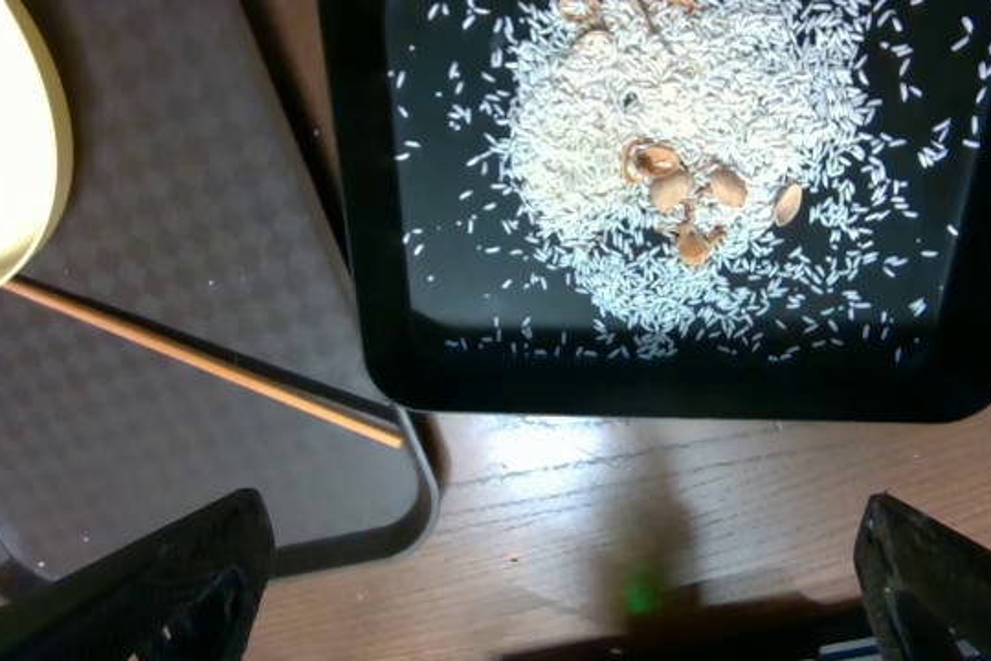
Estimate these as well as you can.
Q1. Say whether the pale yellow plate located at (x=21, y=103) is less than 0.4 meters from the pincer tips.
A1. yes

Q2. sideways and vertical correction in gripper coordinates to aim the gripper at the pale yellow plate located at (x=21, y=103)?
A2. left by 0.241 meters, up by 0.053 meters

